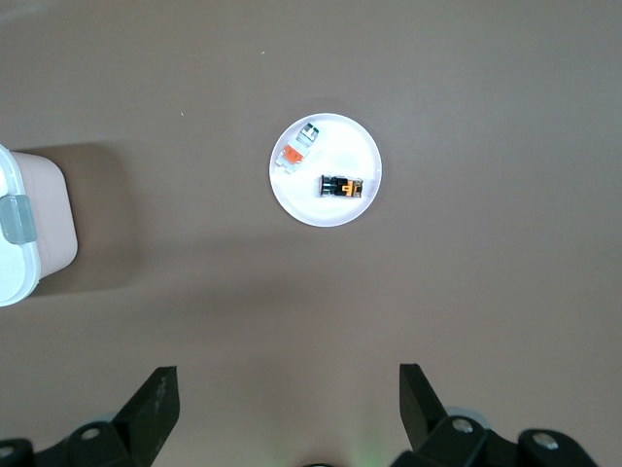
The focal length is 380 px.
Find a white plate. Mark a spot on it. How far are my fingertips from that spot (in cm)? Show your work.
Where the fingertips would meet: pixel (288, 372), depth: about 16.4 cm
White plate: pixel (344, 151), depth: about 62.8 cm
Forward = object depth - fingertip depth = 62.8 - 16.4 = 46.4 cm
Right of the fingertips: about 6.3 cm
Down from the fingertips: about -19.9 cm
Total distance = sqrt(forward^2 + right^2 + down^2) = sqrt(46.4^2 + 6.3^2 + (-19.9)^2) = 50.9 cm
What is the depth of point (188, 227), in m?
0.654
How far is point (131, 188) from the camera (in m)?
0.646
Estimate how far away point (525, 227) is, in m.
0.640
